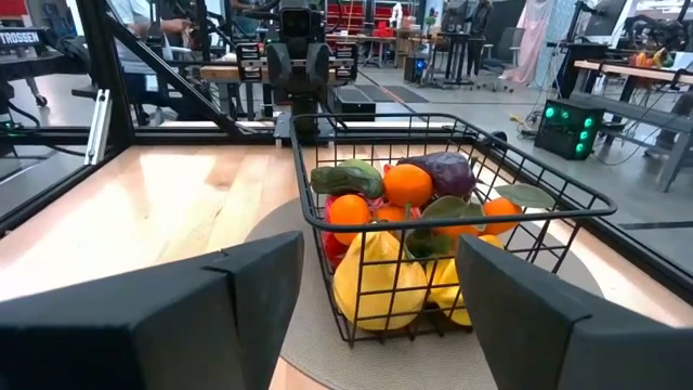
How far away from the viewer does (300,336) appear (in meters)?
0.285

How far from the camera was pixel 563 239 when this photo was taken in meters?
0.429

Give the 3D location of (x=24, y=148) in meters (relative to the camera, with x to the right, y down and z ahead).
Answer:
(-0.625, -0.090, 0.672)

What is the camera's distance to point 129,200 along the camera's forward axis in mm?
484

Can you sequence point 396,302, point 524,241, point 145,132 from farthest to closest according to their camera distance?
1. point 145,132
2. point 524,241
3. point 396,302

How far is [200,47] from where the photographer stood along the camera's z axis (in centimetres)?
231.0

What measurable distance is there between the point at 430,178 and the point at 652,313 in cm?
24.0

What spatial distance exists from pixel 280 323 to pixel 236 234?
13.80 inches

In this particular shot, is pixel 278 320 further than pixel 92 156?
No

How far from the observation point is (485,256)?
3.43 inches

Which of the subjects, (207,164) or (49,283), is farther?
(207,164)

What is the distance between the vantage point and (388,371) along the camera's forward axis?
25.9cm

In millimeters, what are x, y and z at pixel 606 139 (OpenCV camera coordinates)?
(2780, -601, 3690)

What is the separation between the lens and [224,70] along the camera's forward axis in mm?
1838

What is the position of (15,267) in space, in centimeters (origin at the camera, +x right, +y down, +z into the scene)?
(-33.3, 7.2, 34.9)

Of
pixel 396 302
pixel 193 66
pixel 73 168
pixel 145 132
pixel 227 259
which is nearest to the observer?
pixel 227 259

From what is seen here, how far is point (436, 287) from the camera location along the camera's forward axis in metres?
0.281

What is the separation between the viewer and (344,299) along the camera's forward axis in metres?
0.281

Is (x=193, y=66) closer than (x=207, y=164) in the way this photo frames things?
No

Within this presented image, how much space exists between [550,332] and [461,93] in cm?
581.7

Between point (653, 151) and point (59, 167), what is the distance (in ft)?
14.134

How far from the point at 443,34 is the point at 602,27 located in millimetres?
2106

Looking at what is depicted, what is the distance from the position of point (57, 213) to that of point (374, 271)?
0.433 metres
